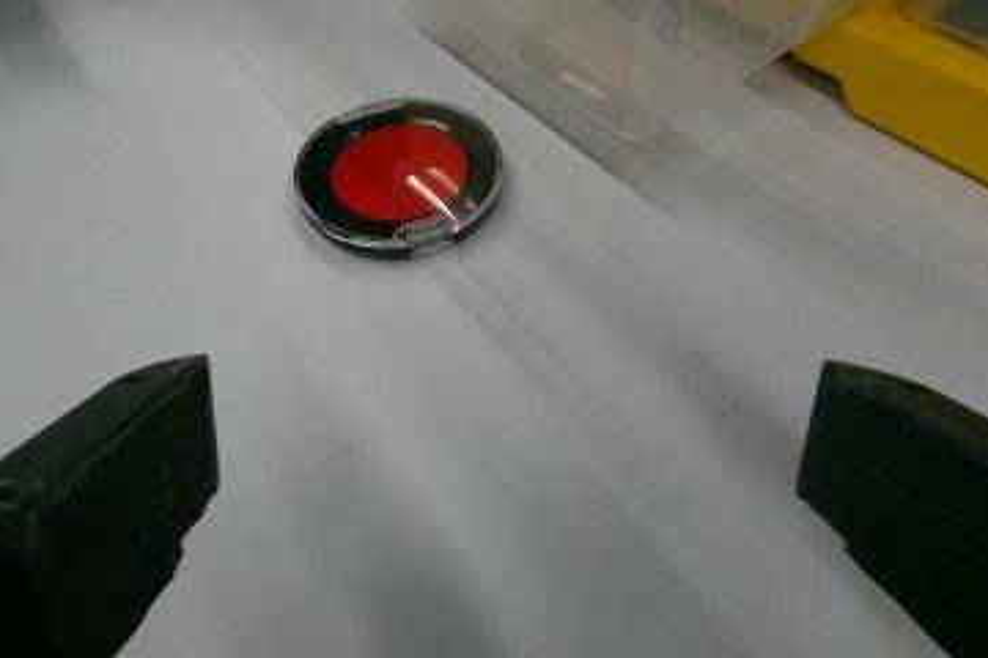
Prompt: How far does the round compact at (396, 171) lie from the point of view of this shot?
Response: 17.8 cm

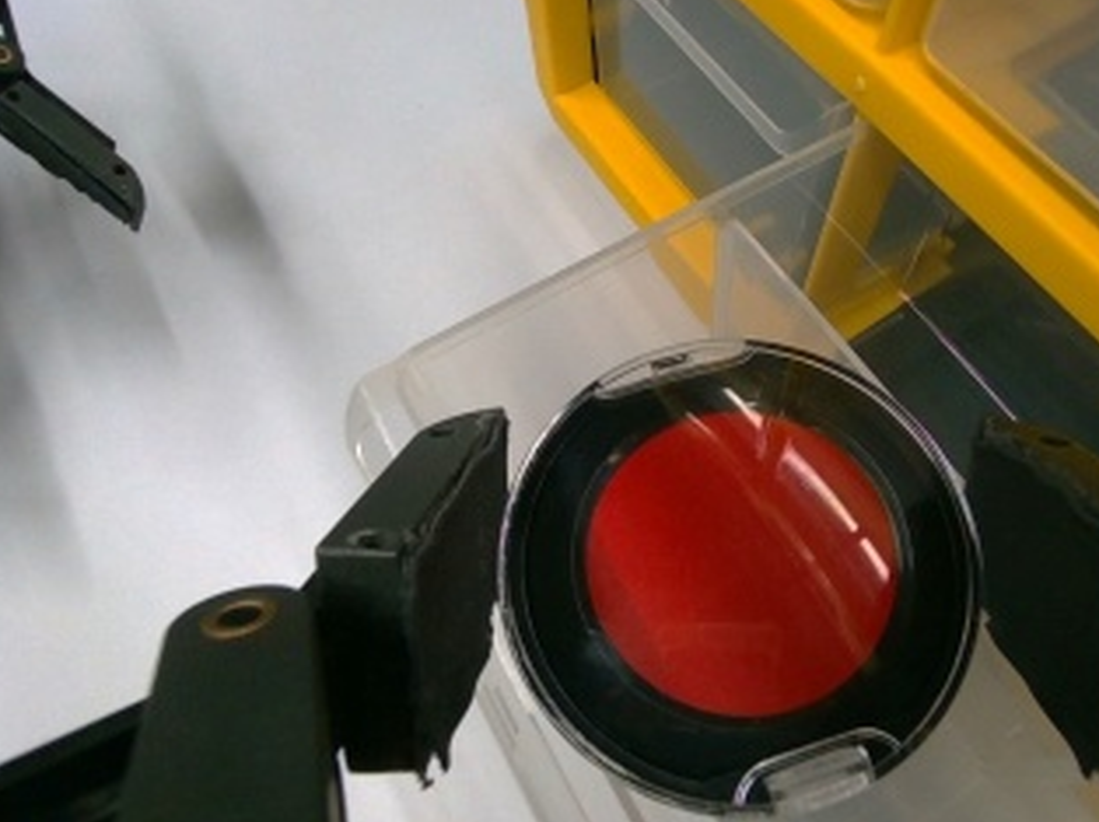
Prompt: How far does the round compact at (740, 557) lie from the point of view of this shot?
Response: 8.6 cm

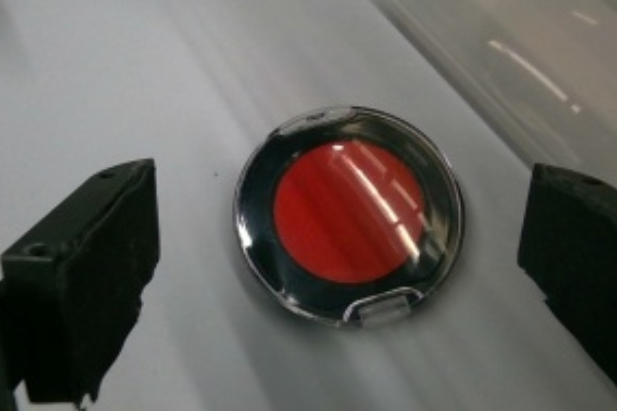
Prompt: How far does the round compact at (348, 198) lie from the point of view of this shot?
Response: 13.0 cm

